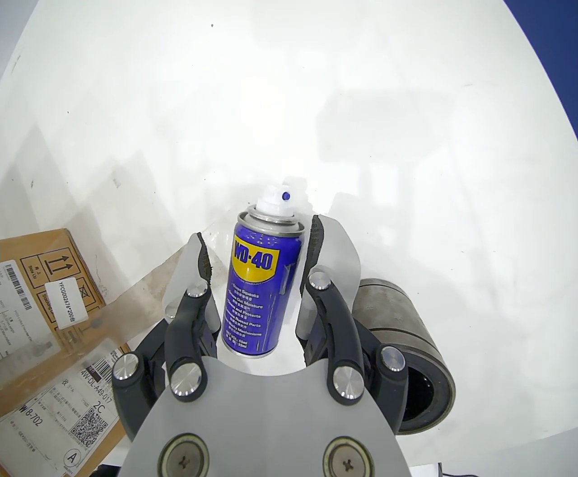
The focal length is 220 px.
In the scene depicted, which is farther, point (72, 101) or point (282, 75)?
point (72, 101)

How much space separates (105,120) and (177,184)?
0.312ft

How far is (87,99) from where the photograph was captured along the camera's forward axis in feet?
0.651

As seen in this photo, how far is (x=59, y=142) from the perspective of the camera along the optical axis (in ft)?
0.729

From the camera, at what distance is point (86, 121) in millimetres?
204

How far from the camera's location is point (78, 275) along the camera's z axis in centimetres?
24.8

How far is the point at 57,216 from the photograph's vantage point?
0.249m

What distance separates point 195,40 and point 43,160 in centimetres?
22.1

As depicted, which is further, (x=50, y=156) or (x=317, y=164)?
(x=50, y=156)

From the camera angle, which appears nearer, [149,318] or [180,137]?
[180,137]

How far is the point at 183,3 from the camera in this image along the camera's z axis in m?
0.152

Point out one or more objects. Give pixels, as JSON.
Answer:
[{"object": "spray can", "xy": [261, 293]}]

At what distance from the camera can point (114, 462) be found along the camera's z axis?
34.6cm

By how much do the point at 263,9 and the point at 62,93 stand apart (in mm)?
216

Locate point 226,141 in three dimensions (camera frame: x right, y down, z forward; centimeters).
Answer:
(-3.4, -7.4, 16.7)

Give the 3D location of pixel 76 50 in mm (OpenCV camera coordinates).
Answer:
(-185, -181, 192)

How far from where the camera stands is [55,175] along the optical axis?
23.4 cm
